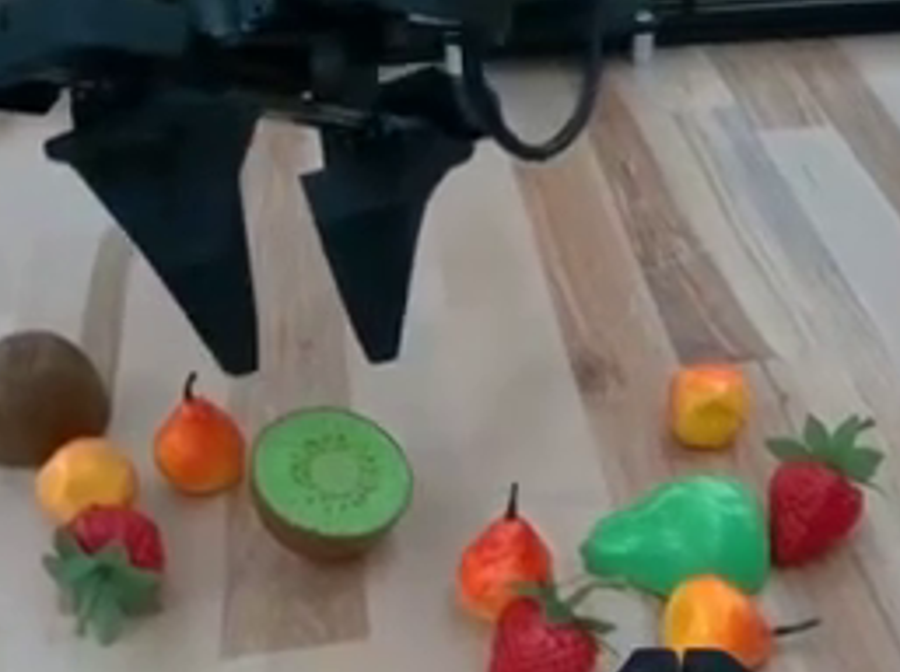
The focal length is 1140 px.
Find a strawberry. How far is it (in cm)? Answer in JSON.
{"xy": [828, 463], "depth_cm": 38.3}
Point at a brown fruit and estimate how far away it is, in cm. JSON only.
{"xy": [33, 376], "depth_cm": 39.9}
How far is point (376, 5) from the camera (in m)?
0.309
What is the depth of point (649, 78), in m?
0.635
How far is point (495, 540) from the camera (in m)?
0.352
